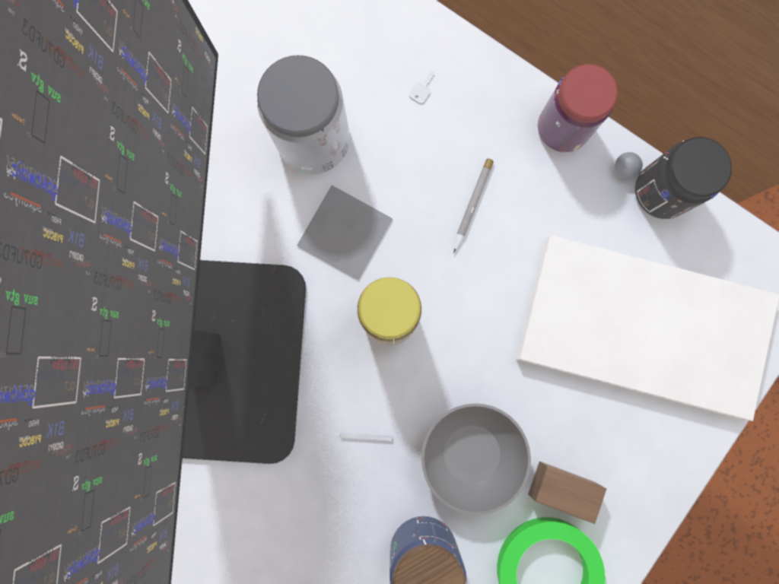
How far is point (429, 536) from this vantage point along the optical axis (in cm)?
67.8

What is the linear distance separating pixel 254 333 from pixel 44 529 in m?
0.411

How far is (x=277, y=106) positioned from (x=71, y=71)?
0.306 metres

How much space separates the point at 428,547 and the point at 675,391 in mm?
321

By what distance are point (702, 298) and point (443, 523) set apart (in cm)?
37.3

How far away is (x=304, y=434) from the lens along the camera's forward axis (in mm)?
783

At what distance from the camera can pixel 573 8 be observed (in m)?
1.166

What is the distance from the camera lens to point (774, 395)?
59.71 inches

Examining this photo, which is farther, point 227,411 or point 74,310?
point 227,411

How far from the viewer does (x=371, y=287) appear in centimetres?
65.0

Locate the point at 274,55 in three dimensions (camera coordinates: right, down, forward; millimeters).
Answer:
(-135, -277, 827)

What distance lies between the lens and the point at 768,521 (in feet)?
4.890

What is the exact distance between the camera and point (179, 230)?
1.927 ft

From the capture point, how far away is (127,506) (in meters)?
0.506

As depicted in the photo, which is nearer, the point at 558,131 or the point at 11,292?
the point at 11,292

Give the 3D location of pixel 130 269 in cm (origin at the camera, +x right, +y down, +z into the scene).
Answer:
(-17.7, -1.5, 48.4)

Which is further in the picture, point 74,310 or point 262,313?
point 262,313
